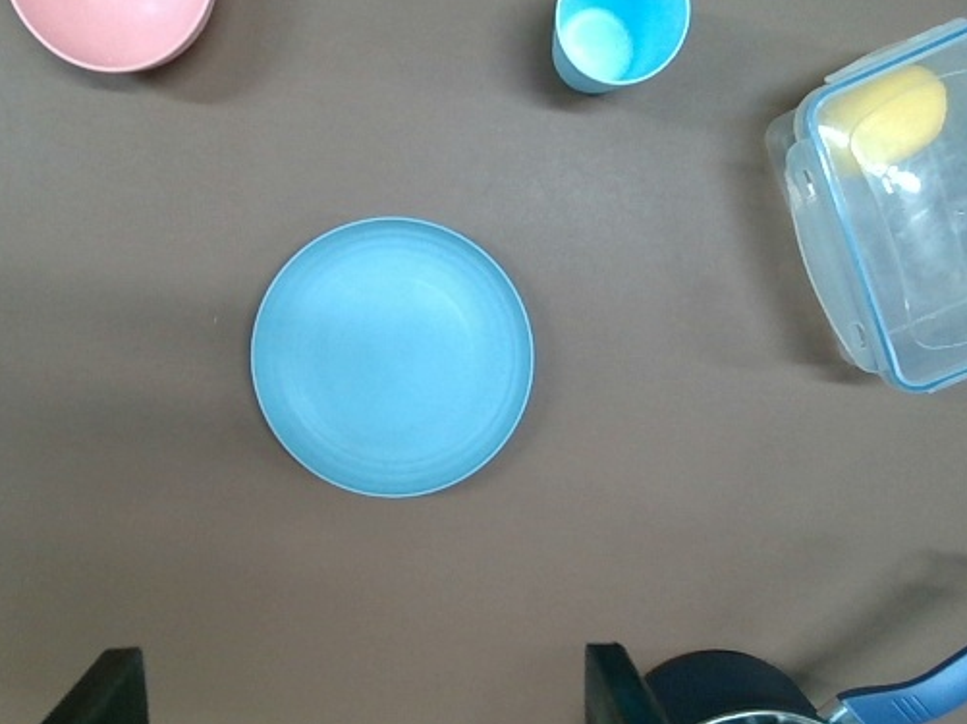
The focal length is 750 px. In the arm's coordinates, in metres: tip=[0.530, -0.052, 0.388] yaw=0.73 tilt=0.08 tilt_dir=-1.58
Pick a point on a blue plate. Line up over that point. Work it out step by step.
Blue plate: pixel (392, 356)
Where the gripper would land: (425, 373)
Error right in the image ≈ -0.023 m
Error up in the image ≈ 0.013 m
Image right, in the arm's axes = (cos(yaw), sin(yaw)) = (cos(0.73), sin(0.73)) = (0.745, 0.667)
Image up, in the arm's axes = (-sin(yaw), cos(yaw)) = (-0.667, 0.745)
Move = error right × image right + error up × image up = -0.023 × (0.745, 0.667) + 0.013 × (-0.667, 0.745) = (-0.026, -0.006) m
Goal = tip + move = (0.530, -0.052) + (-0.026, -0.006) = (0.504, -0.058) m
Length of the move = √((-0.026)² + (-0.006)²) = 0.027 m
Lined up before the move (within 0.02 m)? 0.027 ≥ 0.02, so no
